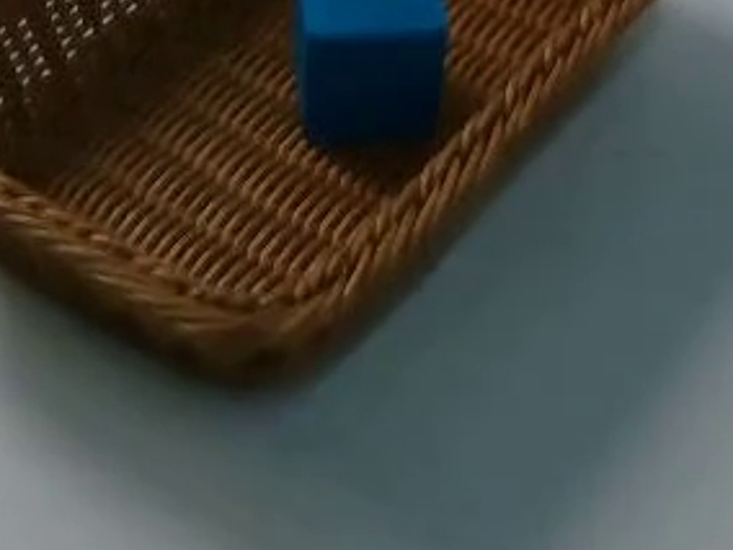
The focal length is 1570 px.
**Question:** The basket at x=65, y=256: less than 100 cm from camera?
**Answer:** Yes.

**Question:** how far between the basket at x=65, y=256 and point x=11, y=504
**Answer:** Around 8.0 cm.

**Question:** Is point x=233, y=453 less than 100 cm away from where the picture was taken?
**Answer:** Yes.

**Question:** How far back from the lens is point x=667, y=55?
**Answer:** Around 64.1 cm.

**Question:** Distance, point x=65, y=471 to point x=667, y=55?
**Answer:** Around 30.1 cm.

**Question:** What depth does the camera see point x=65, y=471 at?
**Answer:** Around 48.7 cm.

**Question:** From the camera's point of view, which is nearer: point x=489, y=218 or point x=11, y=504?
**Answer:** Point x=11, y=504.

**Question:** How far is point x=708, y=256 from where the picture was taken?
**Answer:** Around 56.9 cm.

